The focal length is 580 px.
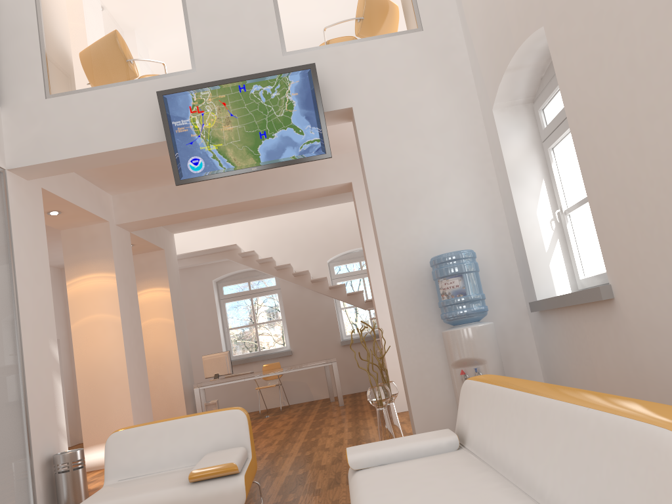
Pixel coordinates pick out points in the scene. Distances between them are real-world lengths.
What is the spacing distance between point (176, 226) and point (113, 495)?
7105 mm

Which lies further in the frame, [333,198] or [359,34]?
[333,198]

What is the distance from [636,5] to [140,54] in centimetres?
427

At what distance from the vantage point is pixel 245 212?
387 inches

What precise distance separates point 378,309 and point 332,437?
1.82m

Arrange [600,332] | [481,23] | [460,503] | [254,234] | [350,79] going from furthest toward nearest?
[254,234] → [350,79] → [481,23] → [600,332] → [460,503]

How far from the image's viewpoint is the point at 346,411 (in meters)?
8.26

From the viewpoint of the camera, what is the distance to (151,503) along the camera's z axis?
3036 millimetres

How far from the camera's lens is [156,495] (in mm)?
3068

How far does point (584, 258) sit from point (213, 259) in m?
7.53

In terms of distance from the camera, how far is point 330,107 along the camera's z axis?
523 cm

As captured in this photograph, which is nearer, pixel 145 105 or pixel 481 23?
pixel 481 23

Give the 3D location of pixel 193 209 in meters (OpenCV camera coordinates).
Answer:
(-1.87, -0.56, 7.64)

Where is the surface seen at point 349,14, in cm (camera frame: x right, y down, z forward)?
(12, -220, 539)

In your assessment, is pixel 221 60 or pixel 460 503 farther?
pixel 221 60

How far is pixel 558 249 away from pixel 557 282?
271 millimetres

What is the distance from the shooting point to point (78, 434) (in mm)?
11072

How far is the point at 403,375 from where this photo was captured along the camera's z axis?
4.99 meters

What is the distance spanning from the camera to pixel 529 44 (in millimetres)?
3998

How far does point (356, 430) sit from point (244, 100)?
364 centimetres

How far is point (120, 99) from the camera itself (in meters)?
5.29

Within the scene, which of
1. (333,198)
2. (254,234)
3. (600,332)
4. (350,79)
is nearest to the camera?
(600,332)

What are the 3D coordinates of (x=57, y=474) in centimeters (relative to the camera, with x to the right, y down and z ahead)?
(-237, 189, 495)
